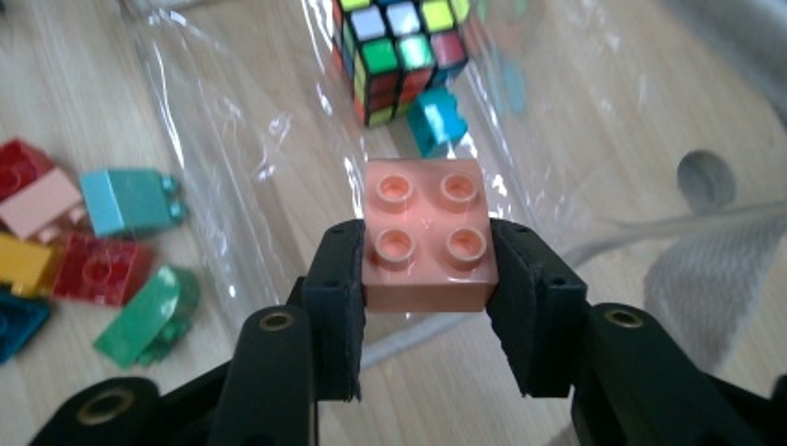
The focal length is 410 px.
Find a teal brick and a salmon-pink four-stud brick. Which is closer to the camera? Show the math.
Teal brick: at (437, 118), depth ~ 22.8 cm
Salmon-pink four-stud brick: at (425, 233), depth ~ 9.9 cm
Compare the depths: 9.9 < 22.8
Closer to the camera: salmon-pink four-stud brick
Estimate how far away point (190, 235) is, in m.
0.225
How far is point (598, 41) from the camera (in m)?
0.293
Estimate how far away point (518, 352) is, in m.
0.080
